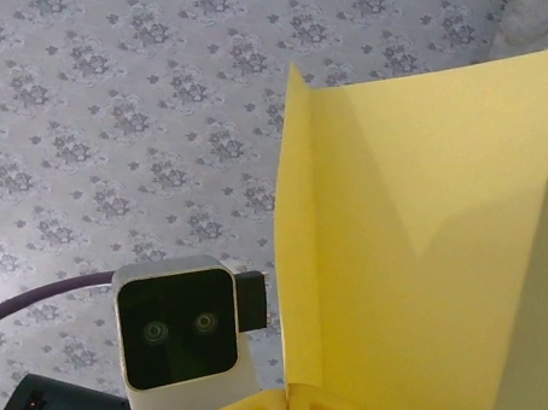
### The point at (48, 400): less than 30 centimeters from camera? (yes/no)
Yes.

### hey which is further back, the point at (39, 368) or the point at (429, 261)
point at (39, 368)

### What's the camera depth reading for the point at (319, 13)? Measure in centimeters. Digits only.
62.3

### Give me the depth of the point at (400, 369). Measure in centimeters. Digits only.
9.6

